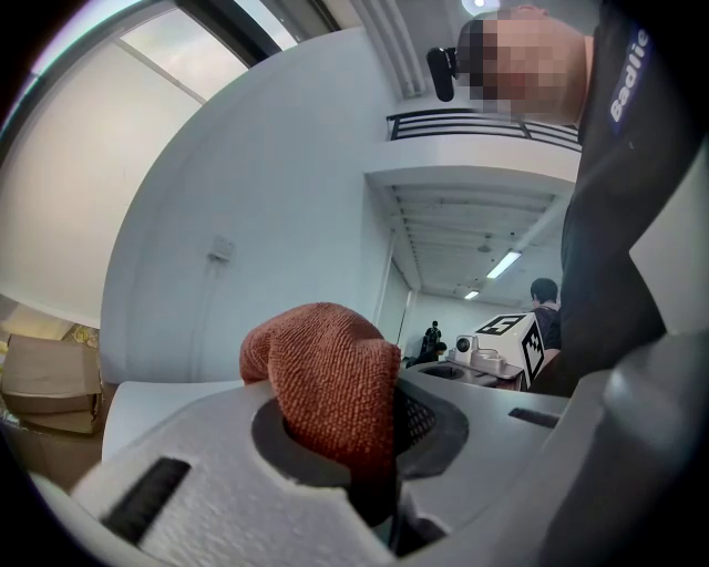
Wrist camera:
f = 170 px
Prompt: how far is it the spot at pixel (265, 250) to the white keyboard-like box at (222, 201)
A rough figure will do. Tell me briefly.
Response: I don't see the white keyboard-like box anywhere in the frame.

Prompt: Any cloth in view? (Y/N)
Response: Y

